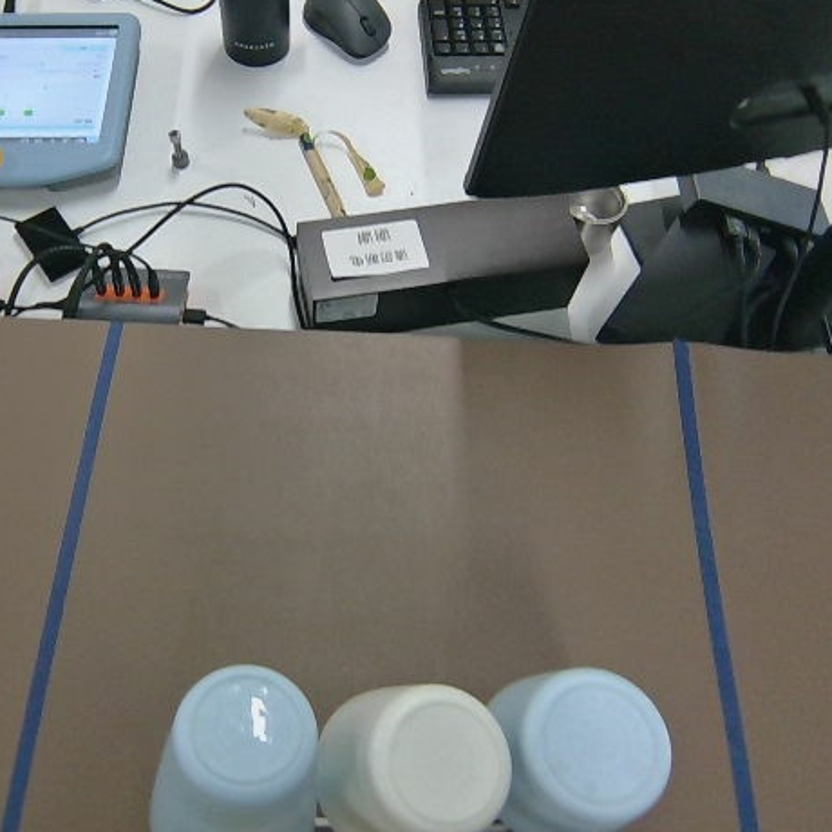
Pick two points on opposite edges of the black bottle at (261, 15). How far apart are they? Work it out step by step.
Actual size ≈ 6.0 cm
Edge pixels: (221, 15), (288, 15)
Size in pixels = 288 - 221 = 67 px
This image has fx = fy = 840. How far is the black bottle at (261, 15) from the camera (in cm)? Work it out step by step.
Distance from the camera = focal length · actual size / size in pixels = 840 · 6.0 / 67 = 75.2 cm
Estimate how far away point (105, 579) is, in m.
0.512
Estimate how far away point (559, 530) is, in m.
0.515
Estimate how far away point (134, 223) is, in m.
0.701
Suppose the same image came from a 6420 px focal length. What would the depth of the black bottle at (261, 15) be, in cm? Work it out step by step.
Distance from the camera = focal length · actual size / size in pixels = 6420 · 6.0 / 67 = 574.9 cm
